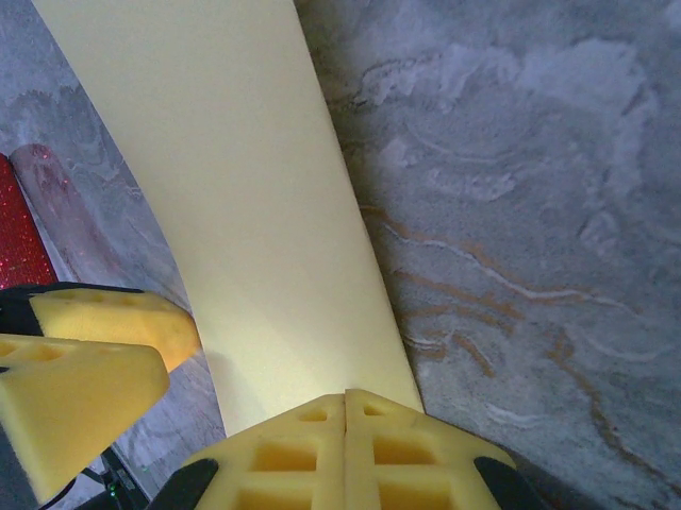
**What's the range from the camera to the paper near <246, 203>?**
I'd estimate 99 mm.

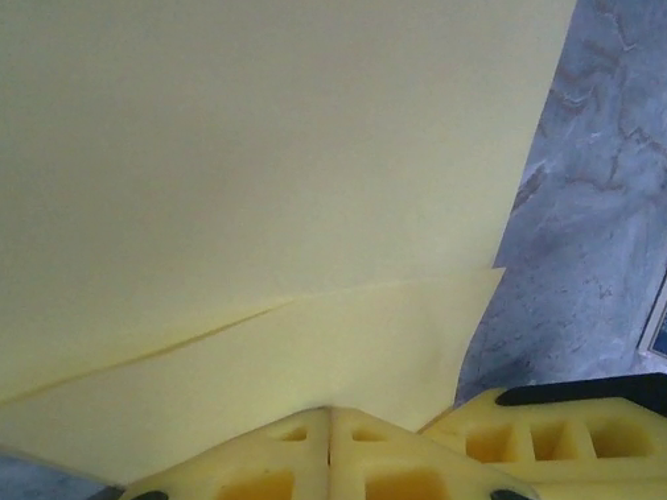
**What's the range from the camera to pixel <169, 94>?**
I'd estimate 54 mm.

